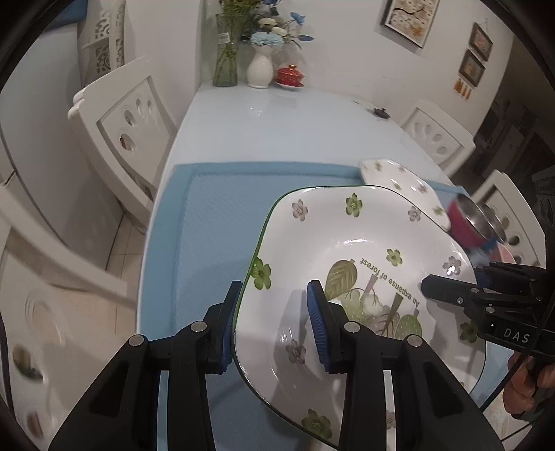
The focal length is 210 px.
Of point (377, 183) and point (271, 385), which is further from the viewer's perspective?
point (377, 183)

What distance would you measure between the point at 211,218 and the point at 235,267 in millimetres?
70

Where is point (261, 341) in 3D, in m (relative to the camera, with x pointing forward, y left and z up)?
(0.089, 0.007, -0.051)

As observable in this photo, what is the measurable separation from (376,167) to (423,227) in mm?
241

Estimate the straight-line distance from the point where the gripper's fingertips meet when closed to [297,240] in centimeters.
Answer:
3.3

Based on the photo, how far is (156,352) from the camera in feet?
0.20

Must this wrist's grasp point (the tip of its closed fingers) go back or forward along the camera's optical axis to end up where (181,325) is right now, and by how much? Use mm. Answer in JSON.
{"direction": "forward", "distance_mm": 37}

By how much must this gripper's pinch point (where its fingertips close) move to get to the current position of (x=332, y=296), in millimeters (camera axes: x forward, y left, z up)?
(4, -38, -9)

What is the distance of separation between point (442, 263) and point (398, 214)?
0.06 meters

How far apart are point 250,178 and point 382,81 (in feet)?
3.11

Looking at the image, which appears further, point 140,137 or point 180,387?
point 140,137

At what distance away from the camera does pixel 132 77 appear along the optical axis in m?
0.28

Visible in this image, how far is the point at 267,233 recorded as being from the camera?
0.12 metres

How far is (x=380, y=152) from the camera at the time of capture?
466 millimetres

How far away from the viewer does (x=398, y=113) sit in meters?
0.79

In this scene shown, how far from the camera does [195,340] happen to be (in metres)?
0.07

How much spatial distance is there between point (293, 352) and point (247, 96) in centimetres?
67.3

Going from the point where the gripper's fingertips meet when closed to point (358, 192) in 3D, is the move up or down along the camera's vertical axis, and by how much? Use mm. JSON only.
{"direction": "up", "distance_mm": 66}

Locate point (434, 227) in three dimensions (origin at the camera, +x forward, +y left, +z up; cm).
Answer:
(14.9, -13.9, 0.3)

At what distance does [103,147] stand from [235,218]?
0.774 ft

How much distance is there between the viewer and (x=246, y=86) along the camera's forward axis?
0.63m

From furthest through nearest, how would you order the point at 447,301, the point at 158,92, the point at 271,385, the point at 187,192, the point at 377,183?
1. the point at 158,92
2. the point at 377,183
3. the point at 187,192
4. the point at 447,301
5. the point at 271,385

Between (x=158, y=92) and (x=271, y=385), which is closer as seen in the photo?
(x=271, y=385)

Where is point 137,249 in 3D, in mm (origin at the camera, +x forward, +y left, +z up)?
(991, 760, -101)

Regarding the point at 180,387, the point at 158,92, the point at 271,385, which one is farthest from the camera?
the point at 158,92

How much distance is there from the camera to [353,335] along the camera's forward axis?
0.07 meters

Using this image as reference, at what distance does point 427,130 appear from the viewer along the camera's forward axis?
2.163 feet
